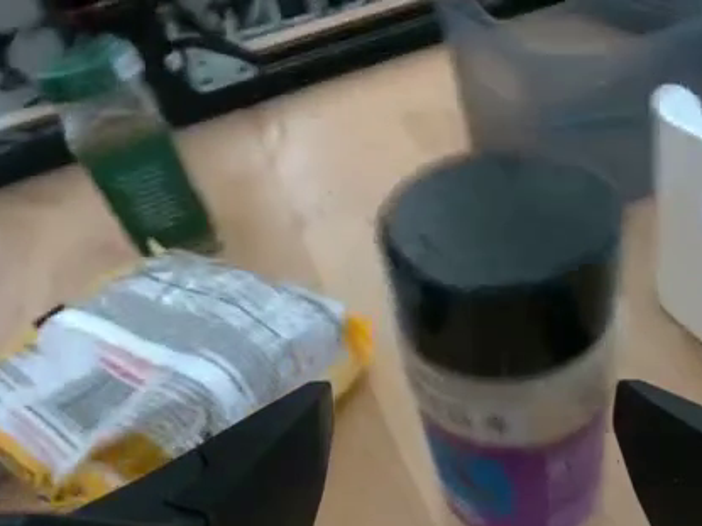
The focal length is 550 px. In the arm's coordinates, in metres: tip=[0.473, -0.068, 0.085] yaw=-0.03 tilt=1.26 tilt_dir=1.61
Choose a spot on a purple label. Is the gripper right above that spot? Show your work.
Purple label: at (521, 486)
Going straight down, the gripper lands at: (471, 401)
Offset right in the image: about 0.007 m
Offset up in the image: about -0.004 m
Image right, in the arm's axes = (cos(yaw), sin(yaw)) = (cos(-0.03), sin(-0.03)) = (1.000, -0.030)
Image up, in the arm's axes = (-sin(yaw), cos(yaw)) = (0.030, 1.000)
Move = offset right * image right + offset up * image up = 0.007 * (1.000, -0.030) + (-0.004) * (0.030, 1.000) = (0.007, -0.004) m
Target = tip + move = (0.473, -0.068) + (0.007, -0.004) = (0.480, -0.072) m
Length of the move = sqrt(0.007^2 + (-0.004)^2) = 0.008 m
Lined up (within 0.02 m)? 0.008 < 0.02, so yes
